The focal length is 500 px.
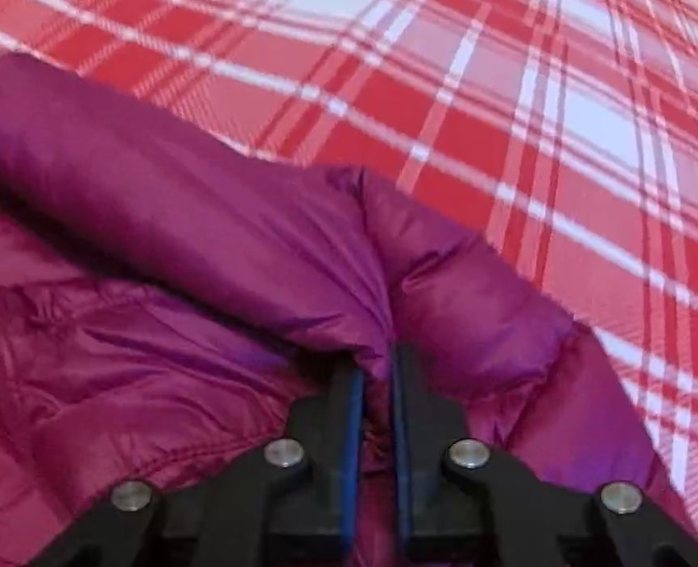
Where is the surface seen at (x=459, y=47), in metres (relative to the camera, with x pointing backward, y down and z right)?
(-0.245, -0.128, 0.060)

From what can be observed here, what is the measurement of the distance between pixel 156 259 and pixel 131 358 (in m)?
0.027

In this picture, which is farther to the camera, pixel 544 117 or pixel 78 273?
pixel 544 117

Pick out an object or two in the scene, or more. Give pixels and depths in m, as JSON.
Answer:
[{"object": "jacket", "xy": [67, 313], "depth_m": 0.126}]

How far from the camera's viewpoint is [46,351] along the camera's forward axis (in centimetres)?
11.8

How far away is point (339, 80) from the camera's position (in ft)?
0.690

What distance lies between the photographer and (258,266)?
0.122 m

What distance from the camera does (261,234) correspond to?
0.127 meters

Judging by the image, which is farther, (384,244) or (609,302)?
(609,302)

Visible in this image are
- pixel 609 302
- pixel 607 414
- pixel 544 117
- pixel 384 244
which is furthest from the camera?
pixel 544 117

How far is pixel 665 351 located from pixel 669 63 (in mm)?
282

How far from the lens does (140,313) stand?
0.125 meters

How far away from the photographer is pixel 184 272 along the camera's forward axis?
12.2 cm

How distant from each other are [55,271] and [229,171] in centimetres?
6.2

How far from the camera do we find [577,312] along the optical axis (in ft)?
0.531

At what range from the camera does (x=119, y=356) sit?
11.9cm

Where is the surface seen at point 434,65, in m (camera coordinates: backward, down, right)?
(-0.230, -0.109, 0.042)

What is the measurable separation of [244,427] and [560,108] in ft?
0.707
